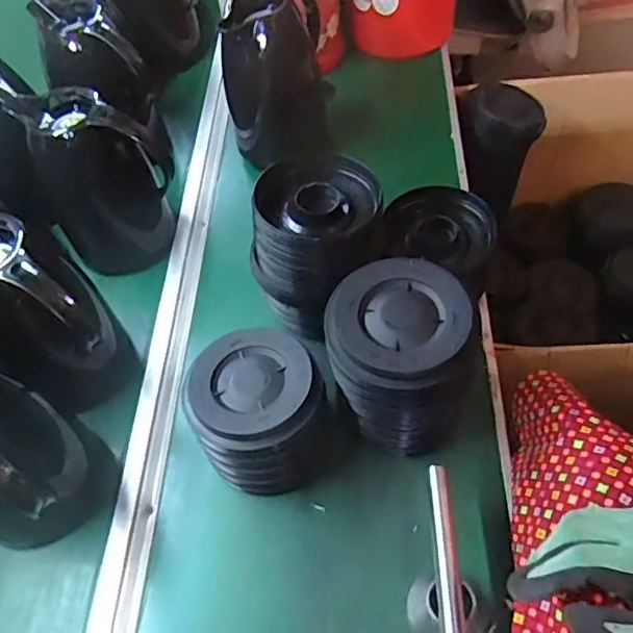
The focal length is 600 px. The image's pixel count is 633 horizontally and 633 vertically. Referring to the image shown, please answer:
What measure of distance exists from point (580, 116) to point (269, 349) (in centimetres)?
70.3

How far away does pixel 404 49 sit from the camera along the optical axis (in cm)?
96.7

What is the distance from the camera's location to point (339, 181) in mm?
610

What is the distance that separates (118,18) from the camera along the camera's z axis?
77.4 centimetres

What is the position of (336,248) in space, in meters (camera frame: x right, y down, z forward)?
(0.018, -0.061, 0.533)

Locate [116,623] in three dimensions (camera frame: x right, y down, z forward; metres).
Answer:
(-0.173, 0.264, 0.514)

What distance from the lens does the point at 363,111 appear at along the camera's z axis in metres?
0.910

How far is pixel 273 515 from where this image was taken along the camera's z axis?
0.556 m

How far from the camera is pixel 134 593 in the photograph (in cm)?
52.7

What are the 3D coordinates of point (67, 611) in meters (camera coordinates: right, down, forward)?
(-0.221, 0.261, 0.528)

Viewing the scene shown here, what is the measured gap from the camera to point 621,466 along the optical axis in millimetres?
444

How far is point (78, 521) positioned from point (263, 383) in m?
0.225

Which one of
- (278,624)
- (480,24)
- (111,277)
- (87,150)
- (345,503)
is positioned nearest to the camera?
(278,624)

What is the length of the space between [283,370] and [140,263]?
13.17 inches

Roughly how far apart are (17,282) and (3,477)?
0.159 meters

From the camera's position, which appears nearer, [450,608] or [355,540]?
[450,608]

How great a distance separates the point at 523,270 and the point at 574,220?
6.73 inches

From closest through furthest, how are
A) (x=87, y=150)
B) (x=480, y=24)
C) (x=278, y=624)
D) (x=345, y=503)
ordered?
1. (x=278, y=624)
2. (x=345, y=503)
3. (x=87, y=150)
4. (x=480, y=24)

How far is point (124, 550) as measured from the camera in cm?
54.9

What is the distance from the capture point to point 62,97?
0.628 meters

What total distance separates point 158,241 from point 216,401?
327mm

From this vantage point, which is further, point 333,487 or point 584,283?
point 584,283
